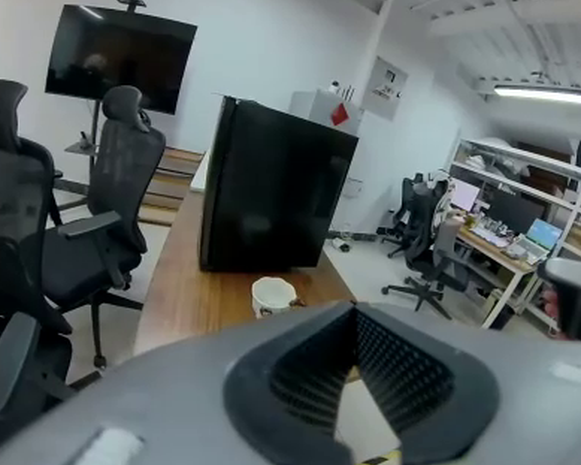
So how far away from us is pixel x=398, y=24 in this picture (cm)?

157.3

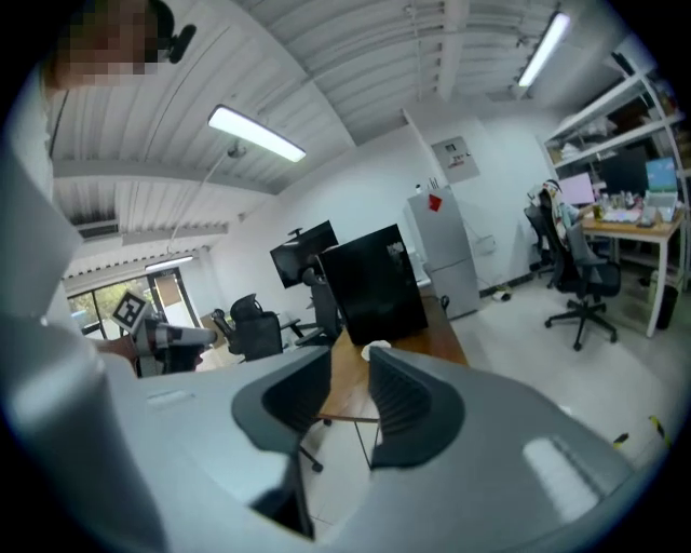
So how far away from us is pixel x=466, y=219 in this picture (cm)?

170.8

